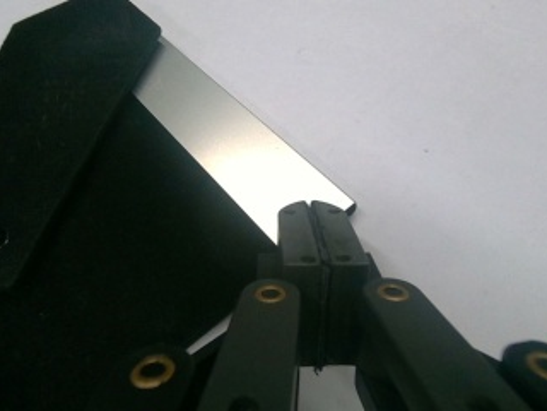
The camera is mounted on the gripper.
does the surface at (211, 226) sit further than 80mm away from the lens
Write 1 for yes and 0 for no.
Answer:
1
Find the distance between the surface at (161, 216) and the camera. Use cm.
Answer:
10.2cm.
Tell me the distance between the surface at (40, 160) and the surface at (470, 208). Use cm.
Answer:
14.3cm.
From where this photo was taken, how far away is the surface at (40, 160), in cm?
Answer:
12.0cm.
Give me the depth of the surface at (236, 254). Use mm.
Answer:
95mm.
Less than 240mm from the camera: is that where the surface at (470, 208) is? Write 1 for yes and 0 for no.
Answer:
1
